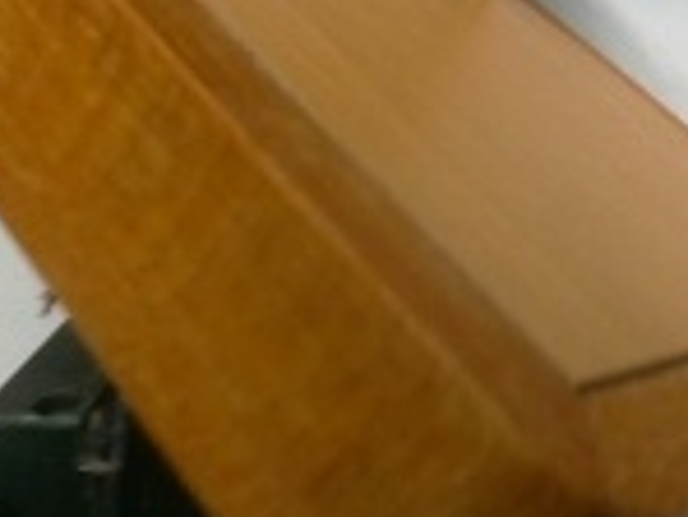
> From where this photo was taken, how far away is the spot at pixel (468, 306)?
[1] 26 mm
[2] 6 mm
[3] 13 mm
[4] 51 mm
[4] 51 mm
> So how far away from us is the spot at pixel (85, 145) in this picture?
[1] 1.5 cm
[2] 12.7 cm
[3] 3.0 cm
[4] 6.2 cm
[4] 6.2 cm
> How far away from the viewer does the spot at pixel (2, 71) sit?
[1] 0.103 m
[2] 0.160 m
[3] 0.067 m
[3] 0.067 m
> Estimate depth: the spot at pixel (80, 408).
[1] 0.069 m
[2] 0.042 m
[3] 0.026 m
[1] 0.069 m
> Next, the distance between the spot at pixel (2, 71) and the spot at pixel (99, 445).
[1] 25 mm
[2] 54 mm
[1] 25 mm
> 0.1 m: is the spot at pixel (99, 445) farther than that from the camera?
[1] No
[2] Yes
[1] No
